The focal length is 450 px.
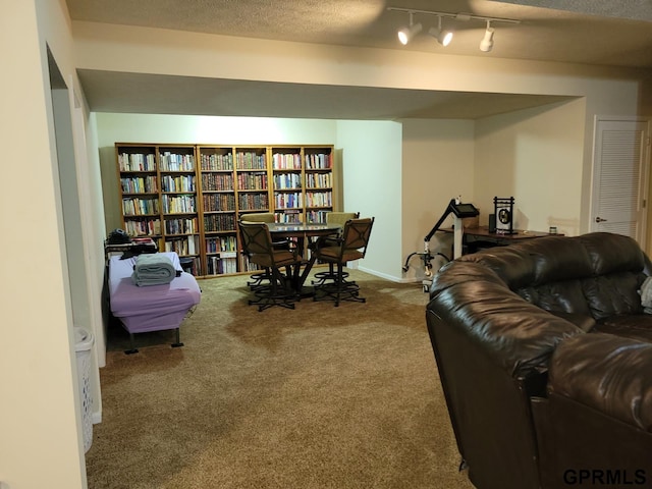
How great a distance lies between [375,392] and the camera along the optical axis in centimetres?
270

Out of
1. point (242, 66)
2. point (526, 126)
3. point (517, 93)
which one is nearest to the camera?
point (242, 66)

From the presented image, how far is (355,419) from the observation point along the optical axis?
240 centimetres

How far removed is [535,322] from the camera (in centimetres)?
127

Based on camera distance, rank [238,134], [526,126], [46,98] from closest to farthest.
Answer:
[46,98]
[526,126]
[238,134]

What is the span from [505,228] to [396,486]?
3.84 metres

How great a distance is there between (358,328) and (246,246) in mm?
1595

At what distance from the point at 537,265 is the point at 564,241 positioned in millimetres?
381

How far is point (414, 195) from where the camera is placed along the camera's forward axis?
18.5 feet

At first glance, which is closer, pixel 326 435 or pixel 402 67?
pixel 326 435

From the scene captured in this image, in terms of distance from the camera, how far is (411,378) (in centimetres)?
289

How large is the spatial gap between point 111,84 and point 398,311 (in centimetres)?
319

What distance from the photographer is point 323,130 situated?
697cm

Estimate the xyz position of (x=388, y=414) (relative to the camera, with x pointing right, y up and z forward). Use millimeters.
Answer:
(340, -921, 2441)

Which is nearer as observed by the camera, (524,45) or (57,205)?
(57,205)

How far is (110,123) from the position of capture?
19.5 ft

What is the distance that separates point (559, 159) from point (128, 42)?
421 centimetres

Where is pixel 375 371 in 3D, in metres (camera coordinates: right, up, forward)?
(0.33, -0.85, 3.02)

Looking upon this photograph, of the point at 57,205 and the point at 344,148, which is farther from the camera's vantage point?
the point at 344,148

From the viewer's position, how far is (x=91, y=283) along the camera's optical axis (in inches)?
98.3

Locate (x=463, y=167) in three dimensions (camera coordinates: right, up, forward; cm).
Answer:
(180, 101, 589)

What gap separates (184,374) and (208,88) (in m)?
2.17

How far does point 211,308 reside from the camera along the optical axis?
4.72 meters
